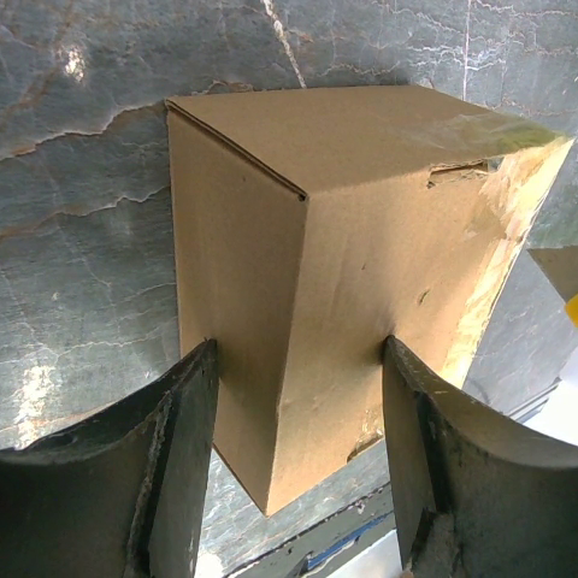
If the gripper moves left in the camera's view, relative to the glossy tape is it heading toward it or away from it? away from it
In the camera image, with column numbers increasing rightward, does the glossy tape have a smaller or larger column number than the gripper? larger
